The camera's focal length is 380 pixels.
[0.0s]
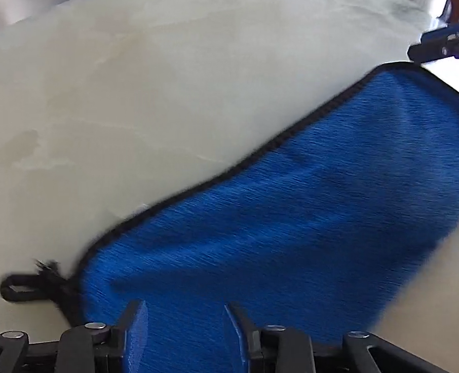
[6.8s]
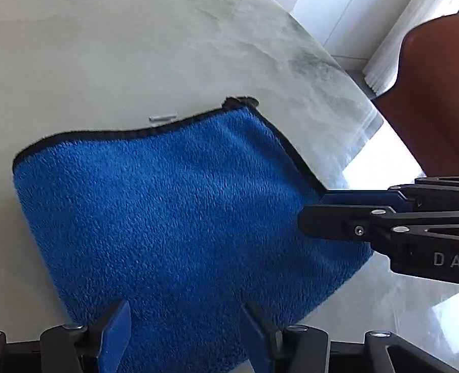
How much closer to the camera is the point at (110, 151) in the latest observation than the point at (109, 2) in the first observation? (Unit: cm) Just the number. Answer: 23.6
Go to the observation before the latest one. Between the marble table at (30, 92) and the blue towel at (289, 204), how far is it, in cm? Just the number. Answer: 26.4
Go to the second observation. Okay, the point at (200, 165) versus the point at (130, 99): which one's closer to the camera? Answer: point at (200, 165)
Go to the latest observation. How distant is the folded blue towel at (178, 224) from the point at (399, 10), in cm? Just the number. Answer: 213.7
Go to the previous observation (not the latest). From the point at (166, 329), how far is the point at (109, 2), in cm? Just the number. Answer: 41.8
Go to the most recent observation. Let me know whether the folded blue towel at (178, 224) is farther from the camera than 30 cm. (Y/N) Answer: N
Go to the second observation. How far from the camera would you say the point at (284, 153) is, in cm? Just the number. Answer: 26.3
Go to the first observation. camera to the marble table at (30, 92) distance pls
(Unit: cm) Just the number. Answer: 32.4
